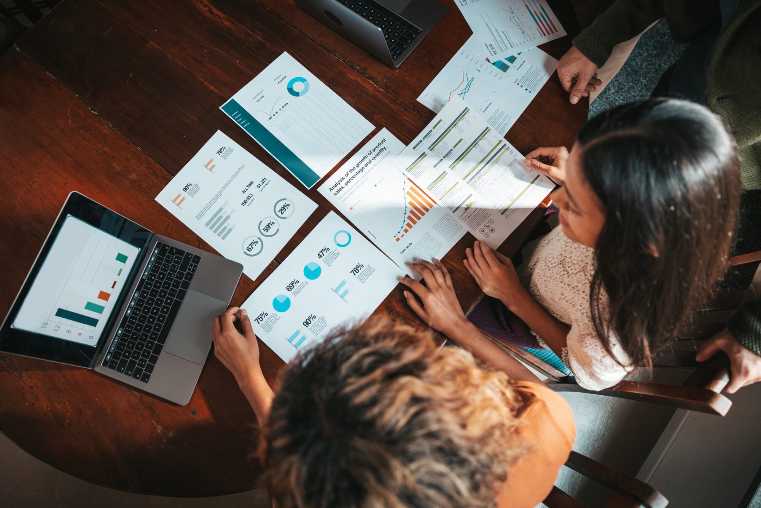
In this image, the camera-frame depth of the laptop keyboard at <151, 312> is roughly 1033 millimetres.
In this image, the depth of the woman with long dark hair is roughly 782 millimetres.
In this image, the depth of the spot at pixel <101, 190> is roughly 1089 millimetres.
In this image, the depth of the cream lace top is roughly 1004 millimetres.
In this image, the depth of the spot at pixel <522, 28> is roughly 1205 millimetres.
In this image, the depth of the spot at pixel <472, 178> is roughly 1124 millimetres.
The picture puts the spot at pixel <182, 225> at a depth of 1082 millimetres.
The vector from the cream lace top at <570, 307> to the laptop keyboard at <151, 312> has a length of 849 millimetres.
